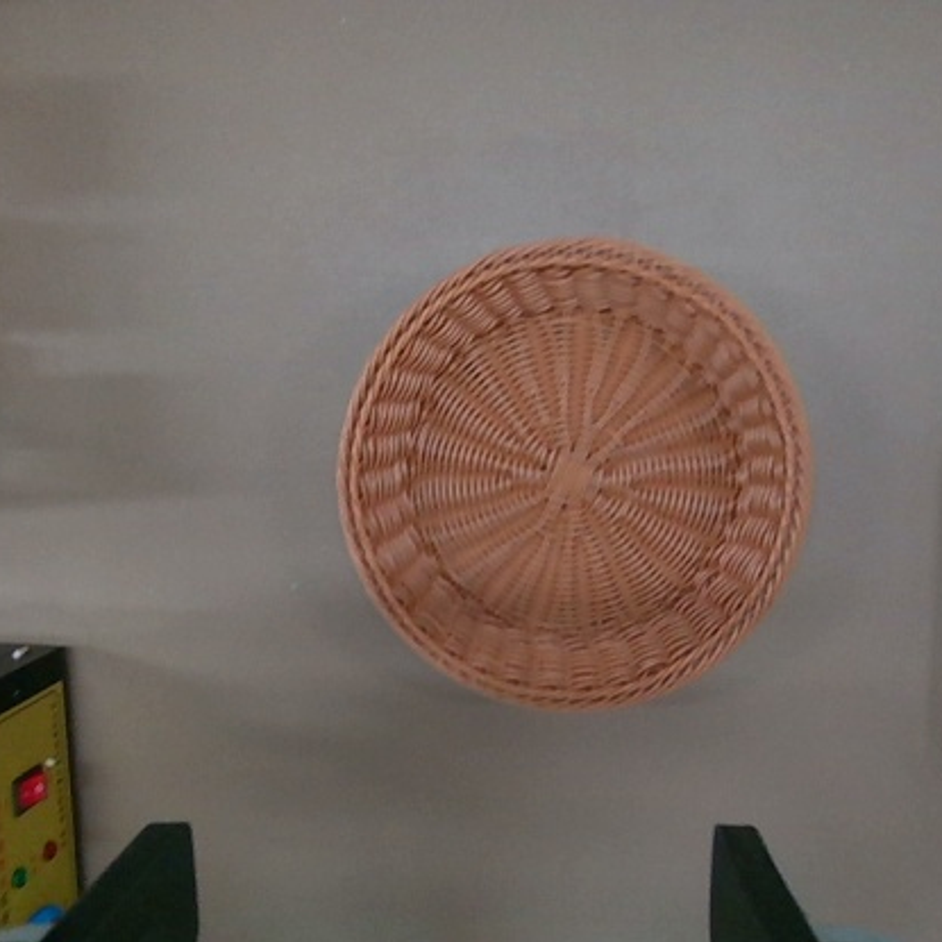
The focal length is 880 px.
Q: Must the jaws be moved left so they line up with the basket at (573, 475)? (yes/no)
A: no
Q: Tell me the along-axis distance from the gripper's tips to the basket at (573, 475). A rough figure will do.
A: 439 millimeters
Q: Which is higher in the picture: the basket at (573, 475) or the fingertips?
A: the basket at (573, 475)
